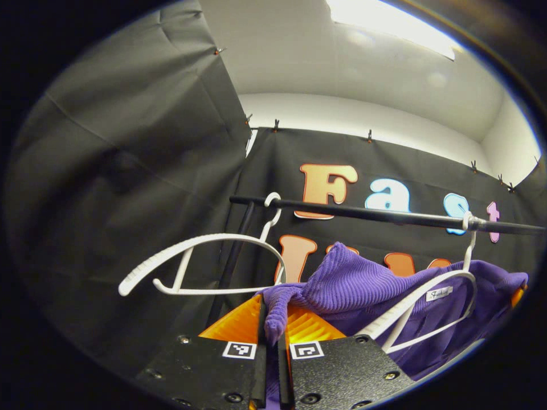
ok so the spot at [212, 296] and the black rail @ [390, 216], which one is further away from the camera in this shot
The spot at [212, 296].
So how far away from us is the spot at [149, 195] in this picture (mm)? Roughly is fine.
437 mm.
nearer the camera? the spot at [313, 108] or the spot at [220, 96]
The spot at [220, 96].
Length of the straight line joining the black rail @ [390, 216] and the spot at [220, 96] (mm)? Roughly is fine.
809 mm.
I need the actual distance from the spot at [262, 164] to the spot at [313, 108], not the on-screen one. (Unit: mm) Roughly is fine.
1245 mm.
